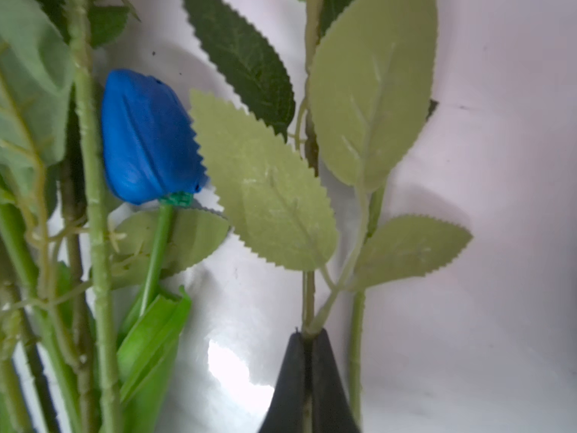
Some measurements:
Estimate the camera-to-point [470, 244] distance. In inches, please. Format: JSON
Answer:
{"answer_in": 4}
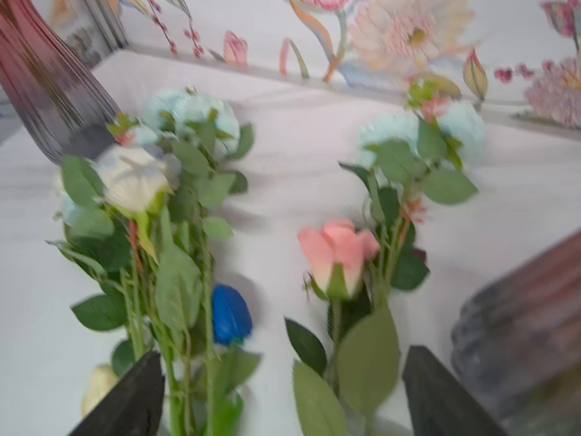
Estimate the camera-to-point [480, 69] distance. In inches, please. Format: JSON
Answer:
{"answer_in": 15}
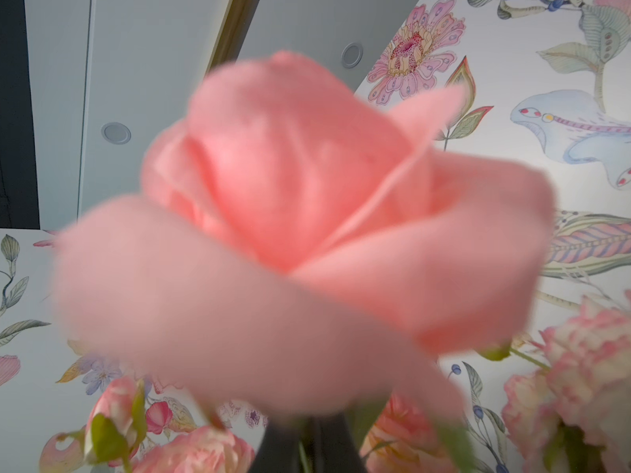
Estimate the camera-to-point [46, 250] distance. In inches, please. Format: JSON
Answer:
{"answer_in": 19}
